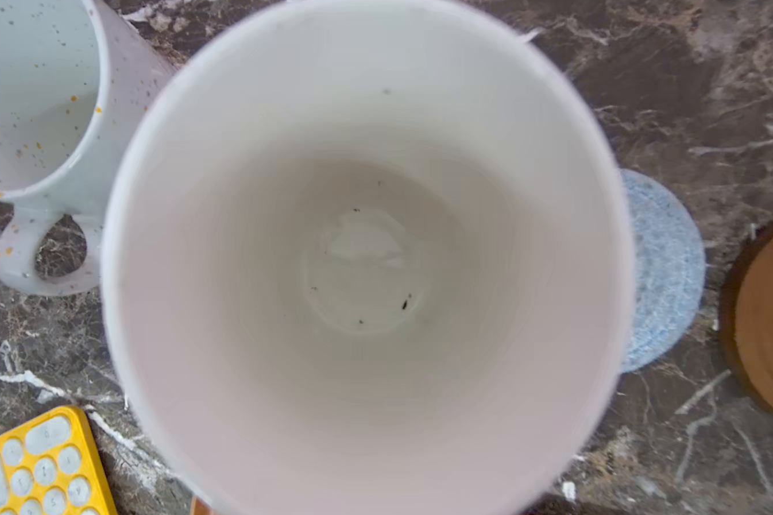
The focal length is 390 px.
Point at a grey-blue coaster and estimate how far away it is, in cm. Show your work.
Pixel: (669, 257)
Opposite edges: (663, 187), (663, 352)
Size in pixels = 352 - 187 = 165 px
True size ≈ 8.2 cm
Depth = focal length × true size / size in pixels = 390 × 8.2 / 165 = 19.4 cm
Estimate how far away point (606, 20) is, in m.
0.212
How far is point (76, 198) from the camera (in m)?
0.164
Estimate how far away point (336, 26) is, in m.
0.062
